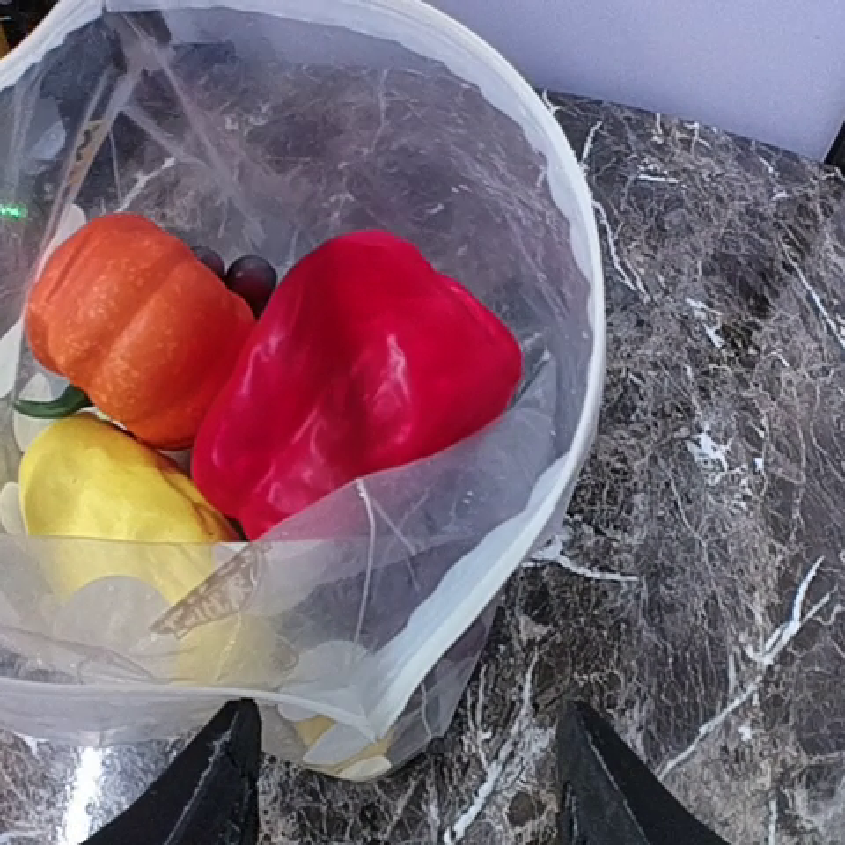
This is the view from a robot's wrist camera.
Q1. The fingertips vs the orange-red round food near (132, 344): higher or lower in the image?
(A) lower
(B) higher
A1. A

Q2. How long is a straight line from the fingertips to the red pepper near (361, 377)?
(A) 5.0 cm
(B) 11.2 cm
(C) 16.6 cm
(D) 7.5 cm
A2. D

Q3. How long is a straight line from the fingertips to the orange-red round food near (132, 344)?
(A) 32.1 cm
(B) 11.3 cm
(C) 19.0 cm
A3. B

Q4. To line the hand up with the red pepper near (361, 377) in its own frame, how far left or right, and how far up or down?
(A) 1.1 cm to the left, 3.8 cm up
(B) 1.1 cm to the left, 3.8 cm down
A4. A

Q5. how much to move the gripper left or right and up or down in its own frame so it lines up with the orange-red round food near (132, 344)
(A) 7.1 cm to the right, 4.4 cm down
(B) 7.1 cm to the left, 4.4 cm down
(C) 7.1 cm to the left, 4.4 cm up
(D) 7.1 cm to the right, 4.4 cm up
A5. C

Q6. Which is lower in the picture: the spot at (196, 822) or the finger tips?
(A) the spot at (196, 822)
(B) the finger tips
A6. A

